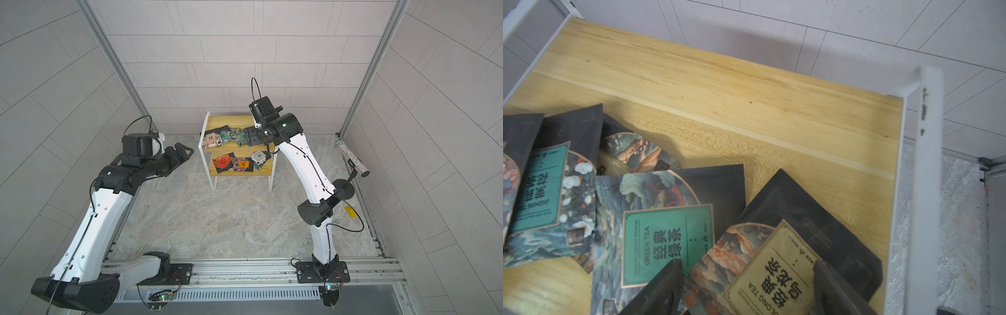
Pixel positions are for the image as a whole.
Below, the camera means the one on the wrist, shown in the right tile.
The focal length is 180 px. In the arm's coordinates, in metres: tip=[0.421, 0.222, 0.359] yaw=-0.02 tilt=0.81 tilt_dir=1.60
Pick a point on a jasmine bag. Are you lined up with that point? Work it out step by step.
Jasmine bag: pixel (544, 188)
Going straight down, the gripper lands at: (748, 268)
Offset right in the picture: about -0.126 m
Offset up in the picture: about 0.039 m
Picture right, in the arm's axes = (cos(yaw), sin(yaw)) = (cos(-0.02), sin(-0.02)) = (1.000, -0.020)
Picture up, in the arm's axes = (-sin(yaw), cos(yaw)) = (0.020, 1.000)
Move = offset right * picture right + offset up * picture up = -0.126 * (1.000, -0.020) + 0.039 * (0.020, 1.000) = (-0.125, 0.042) m
New position = tip + move = (0.421, 0.222) + (-0.125, 0.042) = (0.296, 0.264) m
Length of the move = sqrt((-0.125)^2 + 0.042^2) = 0.132 m
Lined up (within 0.02 m)? 0.132 >= 0.02, so no
